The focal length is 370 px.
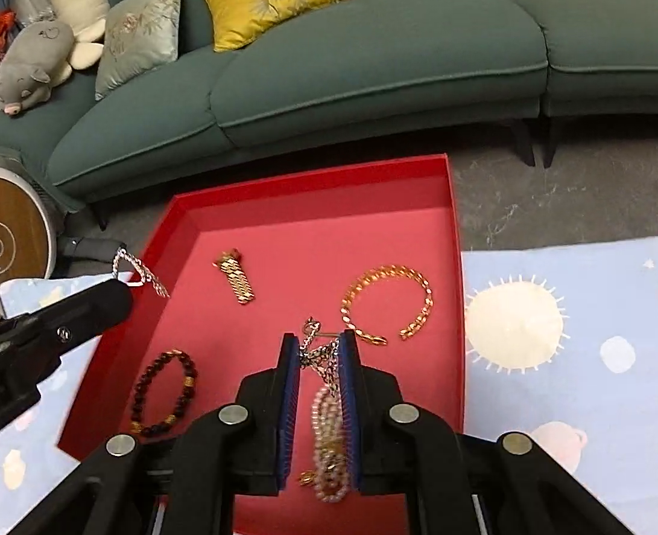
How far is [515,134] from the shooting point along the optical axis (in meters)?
0.750

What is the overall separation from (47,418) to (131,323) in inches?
5.89

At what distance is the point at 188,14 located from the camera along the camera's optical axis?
972 millimetres

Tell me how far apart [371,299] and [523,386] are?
113 mm

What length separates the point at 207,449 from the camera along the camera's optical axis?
0.067 metres

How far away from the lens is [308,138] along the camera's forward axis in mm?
766

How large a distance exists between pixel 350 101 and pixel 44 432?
2.272 feet

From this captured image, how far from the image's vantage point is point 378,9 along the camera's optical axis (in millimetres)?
677

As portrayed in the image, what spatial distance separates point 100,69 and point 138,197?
530 millimetres

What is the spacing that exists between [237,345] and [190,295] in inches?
2.97

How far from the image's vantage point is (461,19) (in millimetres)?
568

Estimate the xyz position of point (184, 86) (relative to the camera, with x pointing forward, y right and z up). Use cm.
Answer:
(78.0, -35.1, 43.8)

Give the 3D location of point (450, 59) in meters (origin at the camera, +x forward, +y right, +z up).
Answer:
(0.564, 0.222, 0.368)

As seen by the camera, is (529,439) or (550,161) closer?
(529,439)

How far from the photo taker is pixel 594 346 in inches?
6.76

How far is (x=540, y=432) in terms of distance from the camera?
0.516 ft

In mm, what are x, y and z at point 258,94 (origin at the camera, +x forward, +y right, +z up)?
(683, -142, 348)

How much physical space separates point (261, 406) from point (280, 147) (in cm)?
78.4

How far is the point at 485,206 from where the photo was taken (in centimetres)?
76.3

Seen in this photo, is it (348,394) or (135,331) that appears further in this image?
(135,331)

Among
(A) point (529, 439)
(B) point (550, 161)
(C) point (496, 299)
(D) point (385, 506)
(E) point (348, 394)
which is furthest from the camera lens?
(B) point (550, 161)

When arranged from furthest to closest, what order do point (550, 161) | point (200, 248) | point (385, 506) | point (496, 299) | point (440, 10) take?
point (550, 161), point (440, 10), point (200, 248), point (496, 299), point (385, 506)

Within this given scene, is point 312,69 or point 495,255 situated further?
point 312,69
